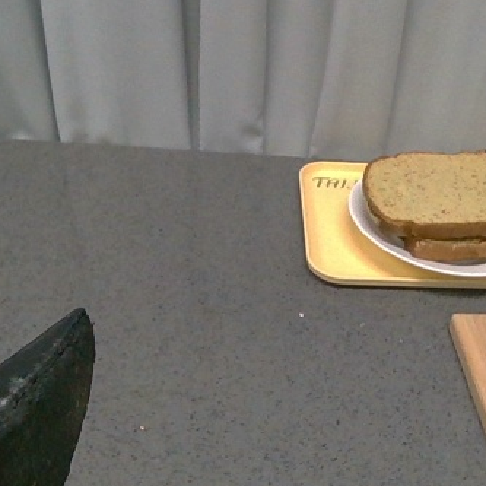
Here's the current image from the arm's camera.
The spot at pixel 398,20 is 18.9 centimeters above the tabletop.
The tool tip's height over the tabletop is 26.6 centimeters.
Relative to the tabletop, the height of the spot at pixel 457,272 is 2.9 centimeters.
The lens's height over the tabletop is 33.5 centimeters.
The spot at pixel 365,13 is 19.5 centimeters above the tabletop.
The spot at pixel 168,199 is 0.0 centimeters above the tabletop.
